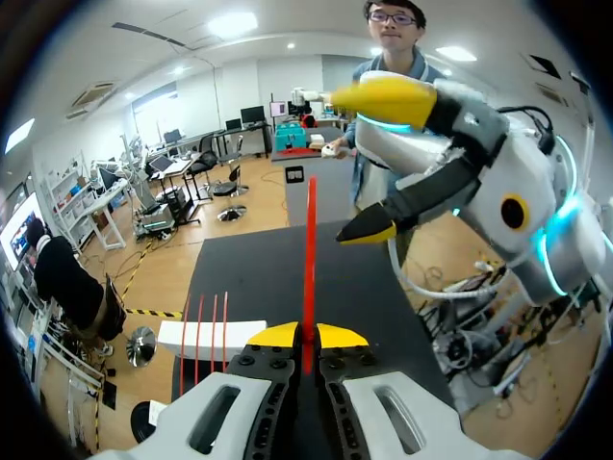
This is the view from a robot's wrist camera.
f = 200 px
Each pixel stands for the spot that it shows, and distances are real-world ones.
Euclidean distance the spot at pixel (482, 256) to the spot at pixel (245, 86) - 18.0 ft.
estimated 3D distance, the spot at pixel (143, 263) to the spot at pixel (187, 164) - 4.2 ft.
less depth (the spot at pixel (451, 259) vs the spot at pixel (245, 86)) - The spot at pixel (451, 259).
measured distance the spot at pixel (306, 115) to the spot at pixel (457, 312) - 11.2 ft.
